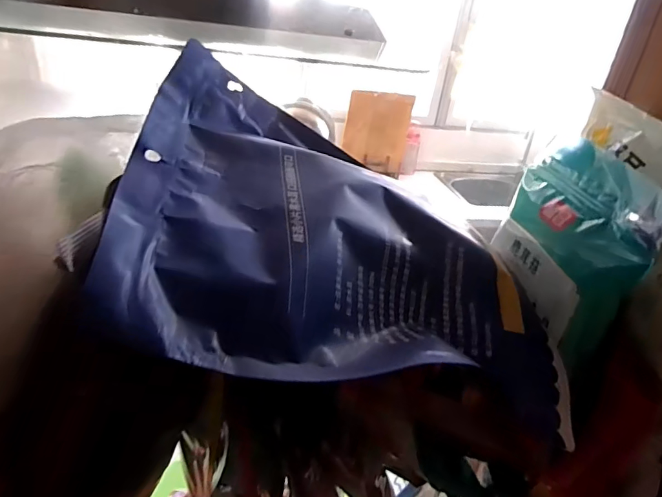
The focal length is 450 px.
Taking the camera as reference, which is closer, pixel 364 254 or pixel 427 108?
pixel 364 254

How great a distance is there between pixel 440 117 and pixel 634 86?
6.222 ft

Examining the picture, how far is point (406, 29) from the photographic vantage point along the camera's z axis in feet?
6.759

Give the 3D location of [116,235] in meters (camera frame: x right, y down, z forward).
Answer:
(-0.085, -0.005, 0.182)

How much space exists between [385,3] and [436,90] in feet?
1.471

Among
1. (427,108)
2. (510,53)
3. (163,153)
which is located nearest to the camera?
(163,153)

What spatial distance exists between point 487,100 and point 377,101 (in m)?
0.562

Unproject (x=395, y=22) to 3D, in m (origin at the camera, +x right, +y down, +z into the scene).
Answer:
(0.292, -1.018, 2.038)

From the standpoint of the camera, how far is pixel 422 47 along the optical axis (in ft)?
6.899

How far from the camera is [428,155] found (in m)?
2.232

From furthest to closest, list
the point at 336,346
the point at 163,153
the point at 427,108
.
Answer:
the point at 427,108 → the point at 163,153 → the point at 336,346

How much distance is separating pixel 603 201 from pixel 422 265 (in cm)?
13.8

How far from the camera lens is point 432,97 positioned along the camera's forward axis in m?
2.167

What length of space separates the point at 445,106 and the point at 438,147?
0.197m

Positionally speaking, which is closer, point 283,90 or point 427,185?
point 283,90

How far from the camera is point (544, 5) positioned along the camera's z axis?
1844 millimetres

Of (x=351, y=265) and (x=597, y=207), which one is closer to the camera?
(x=351, y=265)

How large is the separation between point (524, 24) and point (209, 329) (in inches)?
85.23

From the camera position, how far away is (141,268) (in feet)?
0.592

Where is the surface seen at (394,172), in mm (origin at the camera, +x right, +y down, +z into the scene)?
(301, -357, 2130)

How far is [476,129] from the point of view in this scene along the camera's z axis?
2137mm

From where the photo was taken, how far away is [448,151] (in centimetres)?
222.0

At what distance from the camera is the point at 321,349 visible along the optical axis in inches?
8.28
